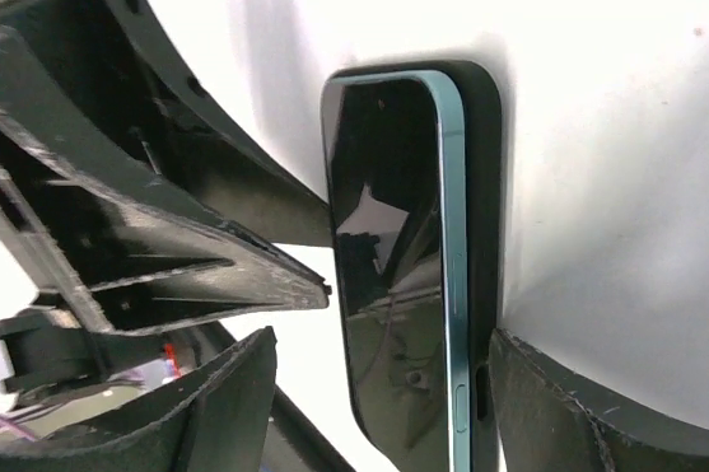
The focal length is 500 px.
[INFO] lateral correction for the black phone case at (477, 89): 0.025m to the right
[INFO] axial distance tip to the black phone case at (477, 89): 0.036m
